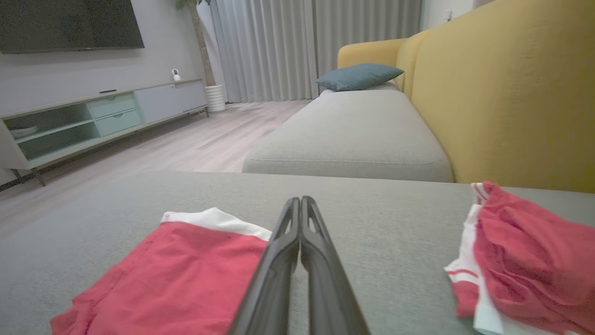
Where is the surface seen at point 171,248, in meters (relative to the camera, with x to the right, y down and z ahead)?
(-0.116, 0.058, 0.209)

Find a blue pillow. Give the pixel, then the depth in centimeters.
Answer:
(358,77), 152.4 centimeters

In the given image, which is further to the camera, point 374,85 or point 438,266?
point 374,85

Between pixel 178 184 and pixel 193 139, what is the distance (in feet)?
6.49

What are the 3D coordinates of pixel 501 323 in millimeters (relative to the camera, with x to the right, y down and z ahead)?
(136, 92, 146)

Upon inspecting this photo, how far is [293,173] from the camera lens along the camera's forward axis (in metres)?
0.61

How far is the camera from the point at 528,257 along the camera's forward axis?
0.16 metres

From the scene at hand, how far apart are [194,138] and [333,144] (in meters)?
1.96

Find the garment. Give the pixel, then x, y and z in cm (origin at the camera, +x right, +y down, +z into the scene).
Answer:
[176, 274], at (-10.3, 7.5, 19.3)

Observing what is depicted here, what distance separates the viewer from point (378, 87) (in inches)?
62.47

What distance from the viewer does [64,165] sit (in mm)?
1898

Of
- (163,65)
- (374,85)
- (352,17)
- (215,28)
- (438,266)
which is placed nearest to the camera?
(438,266)

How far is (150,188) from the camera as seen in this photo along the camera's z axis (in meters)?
0.45

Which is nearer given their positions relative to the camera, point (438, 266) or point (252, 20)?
point (438, 266)

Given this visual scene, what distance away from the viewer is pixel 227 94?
13.498 ft

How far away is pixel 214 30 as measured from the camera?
11.739ft

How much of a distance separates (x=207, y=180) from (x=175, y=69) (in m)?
3.14

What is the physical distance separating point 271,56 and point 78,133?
110.42 inches

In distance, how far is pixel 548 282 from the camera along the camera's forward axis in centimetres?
14.7
